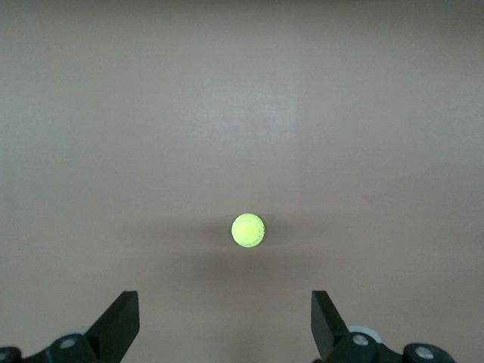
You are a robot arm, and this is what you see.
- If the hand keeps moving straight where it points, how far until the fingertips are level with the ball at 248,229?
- 39.4 centimetres
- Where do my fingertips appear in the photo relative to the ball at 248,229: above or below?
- below
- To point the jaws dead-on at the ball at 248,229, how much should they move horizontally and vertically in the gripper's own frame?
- right by 1.7 centimetres, down by 5.8 centimetres
